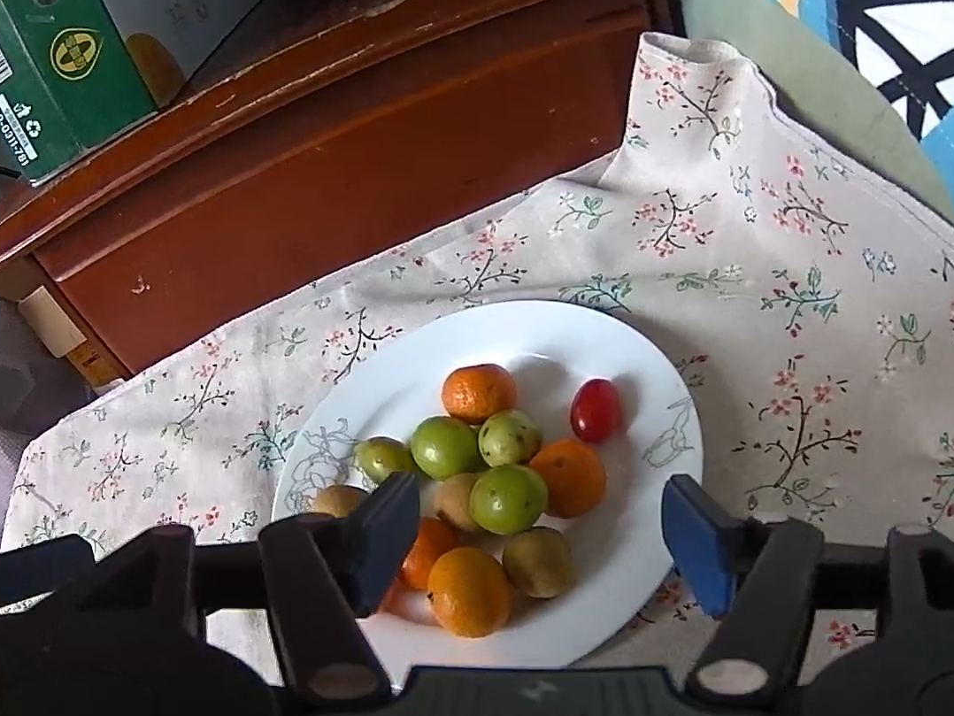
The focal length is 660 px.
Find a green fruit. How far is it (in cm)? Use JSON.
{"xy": [509, 497], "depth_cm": 23.8}
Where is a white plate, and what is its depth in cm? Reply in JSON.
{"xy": [553, 346], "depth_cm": 33.0}
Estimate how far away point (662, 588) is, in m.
0.239
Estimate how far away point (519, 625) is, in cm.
23.5
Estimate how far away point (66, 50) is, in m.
0.265
